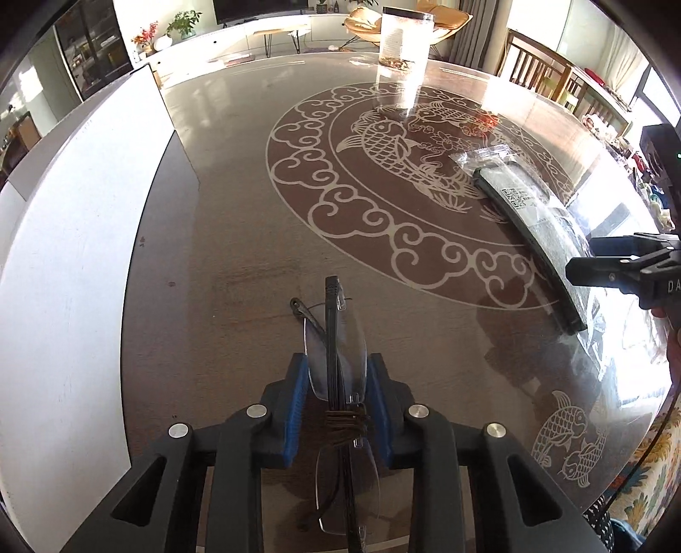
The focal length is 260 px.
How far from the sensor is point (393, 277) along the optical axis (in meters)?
0.150

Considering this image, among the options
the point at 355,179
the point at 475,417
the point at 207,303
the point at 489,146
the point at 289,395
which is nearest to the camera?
the point at 289,395

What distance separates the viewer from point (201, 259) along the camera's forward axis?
15.4 centimetres

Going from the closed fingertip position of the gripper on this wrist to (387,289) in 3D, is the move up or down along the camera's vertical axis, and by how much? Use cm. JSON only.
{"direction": "up", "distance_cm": 3.9}

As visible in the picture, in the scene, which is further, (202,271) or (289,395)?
(202,271)

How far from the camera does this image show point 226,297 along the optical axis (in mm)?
145

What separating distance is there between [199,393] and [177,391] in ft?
0.050

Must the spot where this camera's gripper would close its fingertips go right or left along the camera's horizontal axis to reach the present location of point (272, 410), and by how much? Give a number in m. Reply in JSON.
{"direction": "left", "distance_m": 0.020}

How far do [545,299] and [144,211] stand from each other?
1.069 ft

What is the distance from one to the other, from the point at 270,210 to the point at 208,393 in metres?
0.122

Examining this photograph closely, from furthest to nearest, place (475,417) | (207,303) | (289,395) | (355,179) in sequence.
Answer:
(355,179), (207,303), (475,417), (289,395)

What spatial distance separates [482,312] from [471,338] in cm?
1.9

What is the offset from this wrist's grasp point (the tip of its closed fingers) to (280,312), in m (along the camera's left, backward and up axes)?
(0.029, -0.011, 0.026)

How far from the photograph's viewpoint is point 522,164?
192mm

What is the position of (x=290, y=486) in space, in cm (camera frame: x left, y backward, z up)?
(2.2, -10.6, -9.6)

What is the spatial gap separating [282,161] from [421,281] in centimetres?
14.3

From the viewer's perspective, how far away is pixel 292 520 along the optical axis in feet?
0.320

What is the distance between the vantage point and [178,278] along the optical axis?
0.489ft

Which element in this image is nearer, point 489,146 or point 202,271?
point 202,271

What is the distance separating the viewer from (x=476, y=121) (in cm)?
23.5

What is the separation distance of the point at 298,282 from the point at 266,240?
3.7 centimetres

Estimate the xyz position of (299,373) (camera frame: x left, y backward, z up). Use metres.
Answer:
(0.014, -0.103, -0.031)

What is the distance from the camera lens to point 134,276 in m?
0.150

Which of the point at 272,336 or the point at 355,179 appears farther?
the point at 355,179

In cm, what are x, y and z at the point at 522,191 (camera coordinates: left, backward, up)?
(-16.4, -17.3, 9.2)

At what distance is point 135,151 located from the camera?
0.151 meters

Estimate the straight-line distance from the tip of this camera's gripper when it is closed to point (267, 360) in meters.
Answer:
0.035
